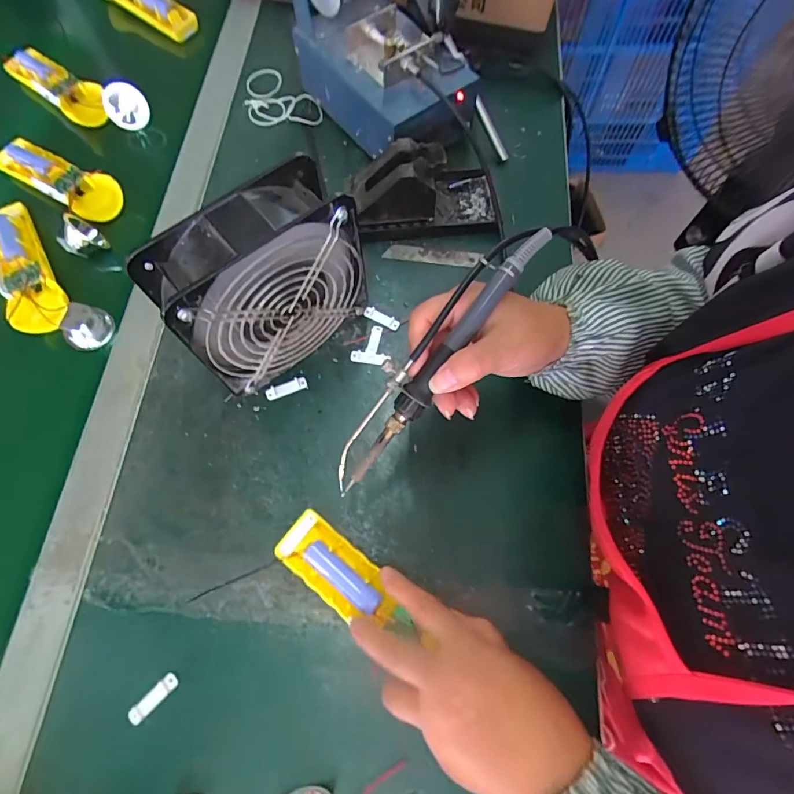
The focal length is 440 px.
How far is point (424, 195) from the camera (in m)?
0.409
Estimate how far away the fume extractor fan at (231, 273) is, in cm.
35.1
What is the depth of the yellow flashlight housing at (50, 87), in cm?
54.1
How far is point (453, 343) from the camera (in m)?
0.271
